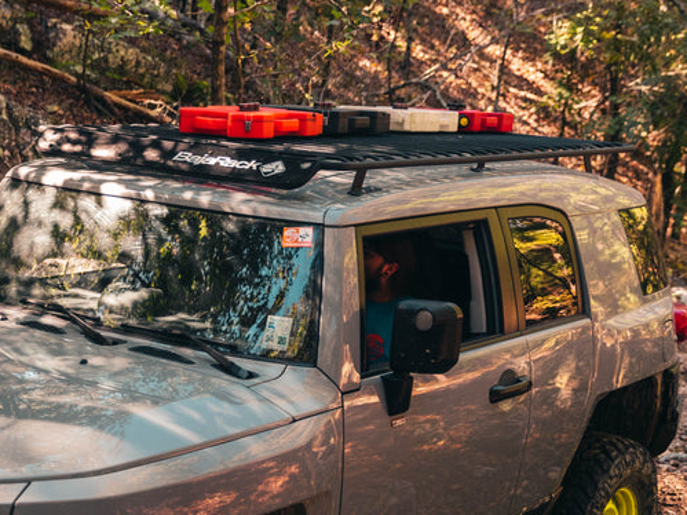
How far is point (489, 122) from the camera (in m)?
5.29
